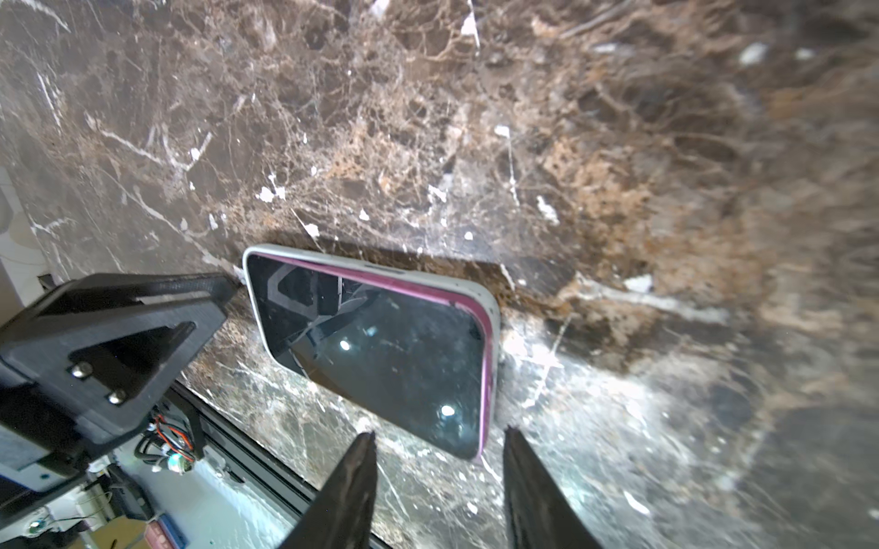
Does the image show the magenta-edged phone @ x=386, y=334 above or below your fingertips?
above
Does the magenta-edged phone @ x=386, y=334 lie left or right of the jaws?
left
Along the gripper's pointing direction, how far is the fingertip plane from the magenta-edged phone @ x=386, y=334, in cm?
4.9 centimetres
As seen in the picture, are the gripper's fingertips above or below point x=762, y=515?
above
